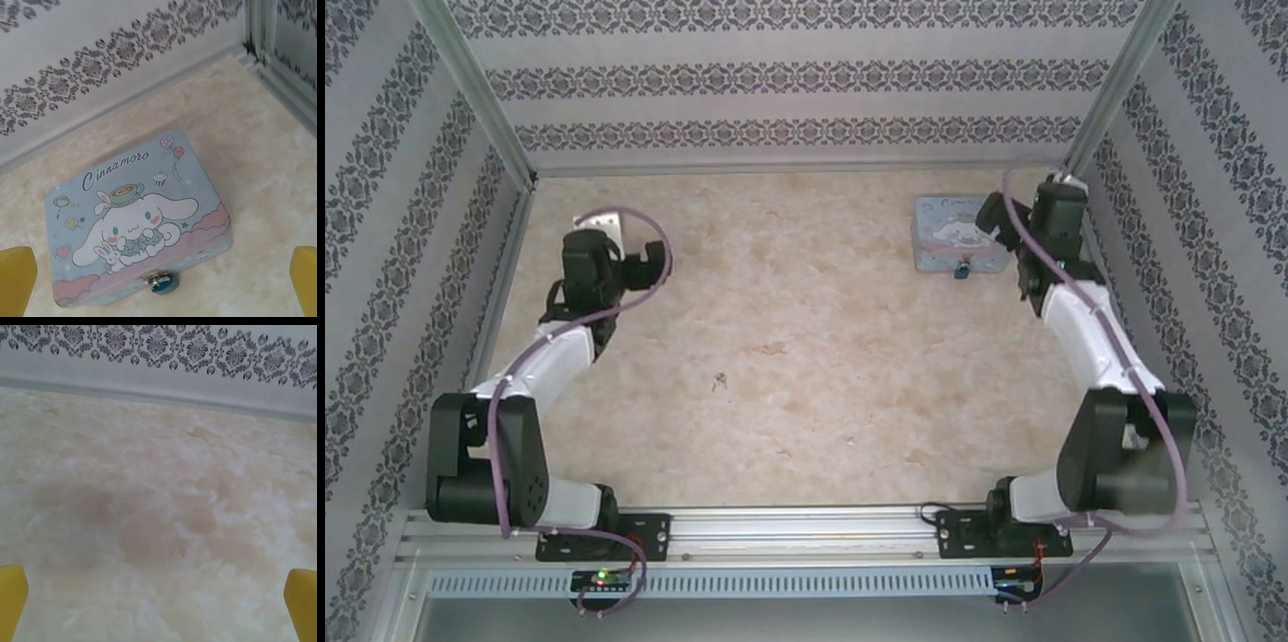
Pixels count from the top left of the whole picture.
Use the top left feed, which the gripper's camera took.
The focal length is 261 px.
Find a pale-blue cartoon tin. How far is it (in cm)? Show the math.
Pixel: (135, 211)
Endpoints: (51, 269), (214, 188)
Size in pixels = sqrt((214 - 51)**2 + (269 - 188)**2) = 182 px
Physical size ~ 17.3 cm
Depth = focal length * physical size / size in pixels = 261 * 17.3 / 182 = 24.8 cm
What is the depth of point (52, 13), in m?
0.331
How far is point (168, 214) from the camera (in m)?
0.241
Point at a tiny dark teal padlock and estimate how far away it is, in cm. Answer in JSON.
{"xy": [164, 284], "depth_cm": 25.7}
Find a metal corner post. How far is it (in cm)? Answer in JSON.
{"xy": [259, 30], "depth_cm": 42.8}
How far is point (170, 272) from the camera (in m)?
0.259
